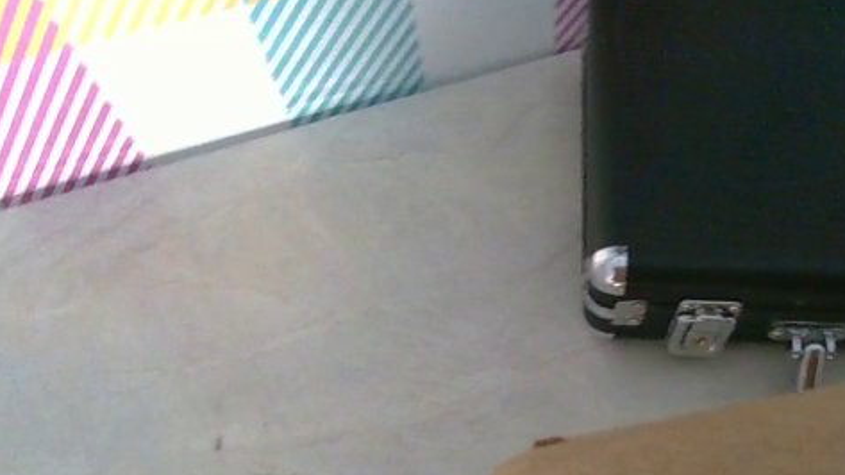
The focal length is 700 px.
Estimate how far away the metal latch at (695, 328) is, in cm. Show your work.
Physical span ≈ 2.7 cm
Edges: (671, 327), (733, 330)
Span in pixels = √((733 - 671)² + (330 - 327)²) = 62 px
Distance = focal length · physical span / span in pixels = 700 · 2.7 / 62 = 30.5 cm
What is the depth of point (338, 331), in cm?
35.8
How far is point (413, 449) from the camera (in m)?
0.327
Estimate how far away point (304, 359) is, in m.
0.350
